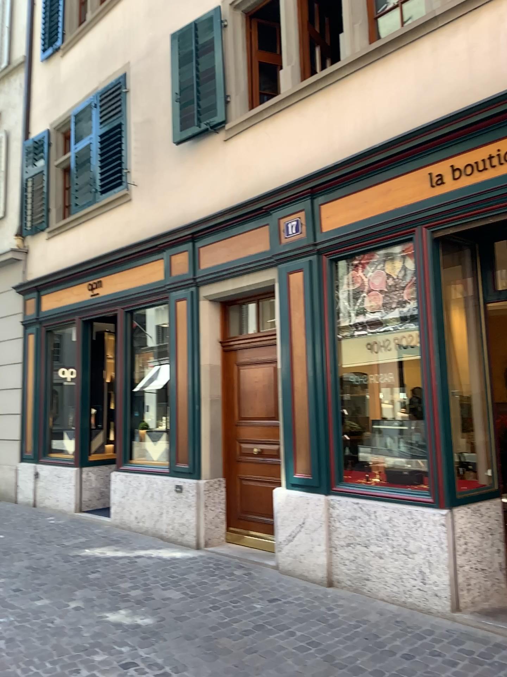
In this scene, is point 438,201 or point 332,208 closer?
point 438,201

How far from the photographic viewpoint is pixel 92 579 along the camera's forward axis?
4793 mm

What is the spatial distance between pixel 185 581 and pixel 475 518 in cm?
240

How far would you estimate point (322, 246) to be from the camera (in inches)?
195

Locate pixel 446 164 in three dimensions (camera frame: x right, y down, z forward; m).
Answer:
(1.41, -1.27, 4.16)

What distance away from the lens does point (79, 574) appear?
16.1 feet

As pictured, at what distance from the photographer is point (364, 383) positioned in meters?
4.91

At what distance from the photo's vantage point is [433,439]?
415 centimetres

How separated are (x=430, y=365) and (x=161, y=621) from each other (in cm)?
267

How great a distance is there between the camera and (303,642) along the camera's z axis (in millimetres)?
3627

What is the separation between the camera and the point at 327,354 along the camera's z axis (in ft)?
16.2

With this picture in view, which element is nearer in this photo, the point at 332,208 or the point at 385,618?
the point at 385,618

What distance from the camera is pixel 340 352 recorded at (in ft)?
16.3

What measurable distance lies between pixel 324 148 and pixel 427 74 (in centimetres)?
101

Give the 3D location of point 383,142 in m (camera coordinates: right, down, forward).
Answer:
(1.03, -1.55, 4.52)

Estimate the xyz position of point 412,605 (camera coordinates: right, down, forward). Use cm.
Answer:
(114, 195, 410)

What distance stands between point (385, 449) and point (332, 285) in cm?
149

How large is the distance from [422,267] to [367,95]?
157cm

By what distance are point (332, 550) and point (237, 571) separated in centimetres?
91

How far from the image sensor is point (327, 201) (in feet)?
16.1
